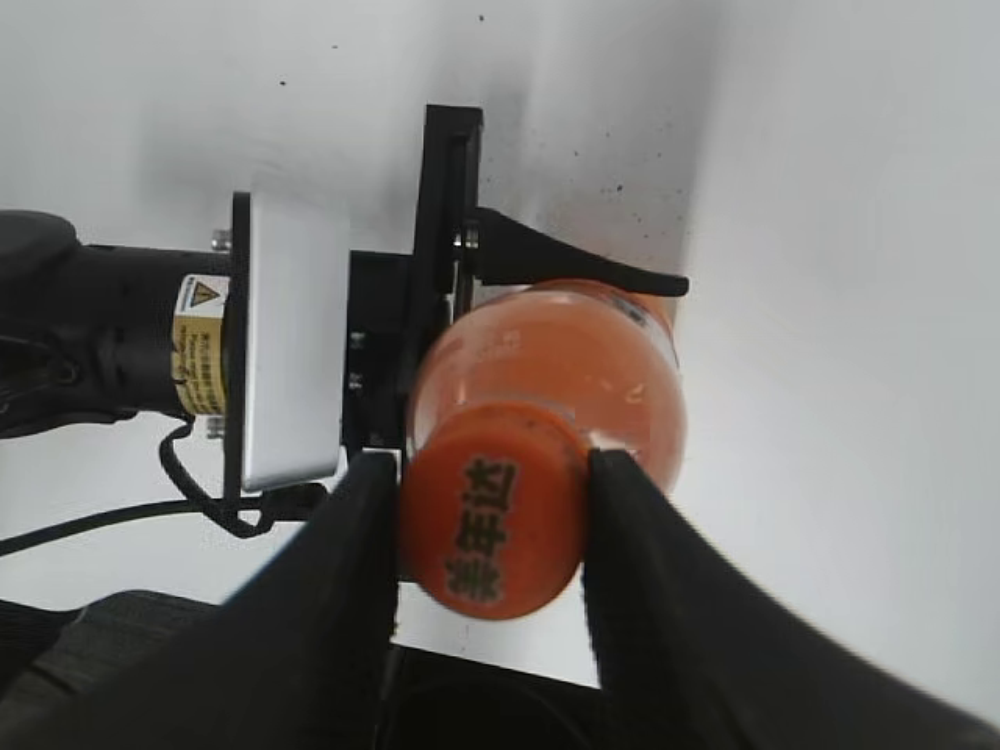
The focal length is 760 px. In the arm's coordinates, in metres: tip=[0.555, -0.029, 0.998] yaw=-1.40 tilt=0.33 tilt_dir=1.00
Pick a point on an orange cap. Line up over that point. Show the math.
Orange cap: at (494, 488)
Spot straight below the gripper: (496, 508)
Gap right in the image ≈ 0.003 m
Gap up in the image ≈ 0.009 m
Image right, in the arm's axes = (cos(yaw), sin(yaw)) = (cos(-1.40), sin(-1.40)) = (0.170, -0.985)
Image up, in the arm's axes = (-sin(yaw), cos(yaw)) = (0.985, 0.170)
Move = gap right * image right + gap up * image up = 0.003 * (0.170, -0.985) + 0.009 * (0.985, 0.170) = (0.009, -0.001) m
Goal = tip + move = (0.555, -0.029) + (0.009, -0.001) = (0.564, -0.030) m
Distance to move = sqrt(0.009^2 + (-0.001)^2) = 0.009 m
Lined up before the move (within 0.02 m)? 0.009 < 0.02, so yes
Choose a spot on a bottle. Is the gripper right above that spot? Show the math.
Bottle: at (557, 371)
Spot straight below the gripper: (496, 508)
Gap right in the image ≈ 0.006 m
Gap up in the image ≈ 0.016 m
Image right, in the arm's axes = (cos(yaw), sin(yaw)) = (cos(-1.40), sin(-1.40)) = (0.170, -0.985)
Image up, in the arm's axes = (-sin(yaw), cos(yaw)) = (0.985, 0.170)
Move = gap right * image right + gap up * image up = 0.006 * (0.170, -0.985) + 0.016 * (0.985, 0.170) = (0.017, -0.003) m
Goal = tip + move = (0.555, -0.029) + (0.017, -0.003) = (0.572, -0.032) m
Distance to move = sqrt(0.017^2 + (-0.003)^2) = 0.017 m
Lined up (within 0.02 m)? 0.017 < 0.02, so yes
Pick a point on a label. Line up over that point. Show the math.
Label: at (196, 360)
Spot straight below the gripper: (496, 508)
Gap right in the image ≈ -0.112 m
Gap up in the image ≈ 0.000 m
Image right, in the arm's axes = (cos(yaw), sin(yaw)) = (cos(-1.40), sin(-1.40)) = (0.170, -0.985)
Image up, in the arm's axes = (-sin(yaw), cos(yaw)) = (0.985, 0.170)
Move = gap right * image right + gap up * image up = -0.112 * (0.170, -0.985) + 0.000 * (0.985, 0.170) = (-0.019, 0.110) m
Goal = tip + move = (0.555, -0.029) + (-0.019, 0.110) = (0.536, 0.081) m
Distance to move = sqrt((-0.019)^2 + 0.110^2) = 0.112 m
Lined up before the move (within 0.02 m)? 0.112 >= 0.02, so no
